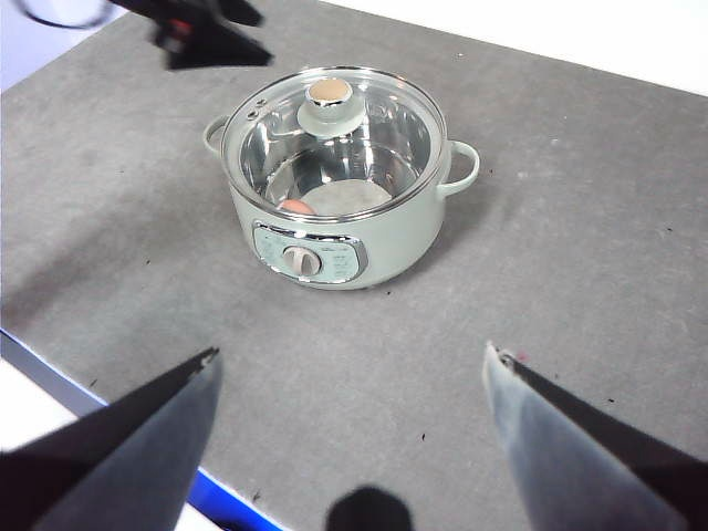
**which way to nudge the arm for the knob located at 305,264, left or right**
Left.

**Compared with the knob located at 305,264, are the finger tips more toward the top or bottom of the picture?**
Bottom.

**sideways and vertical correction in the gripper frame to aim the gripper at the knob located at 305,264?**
Left 5.6 centimetres, down 10.9 centimetres.

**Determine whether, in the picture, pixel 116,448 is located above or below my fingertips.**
Below.

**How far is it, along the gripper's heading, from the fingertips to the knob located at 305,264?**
35.0 centimetres.

